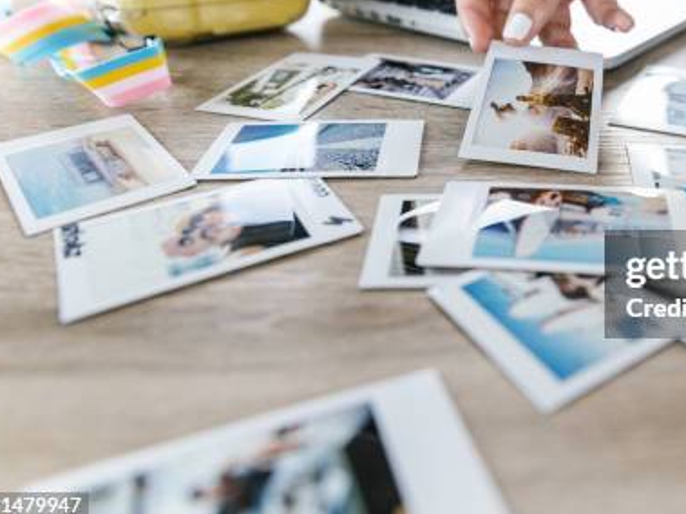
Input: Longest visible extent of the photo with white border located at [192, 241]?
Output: around 0.090 m
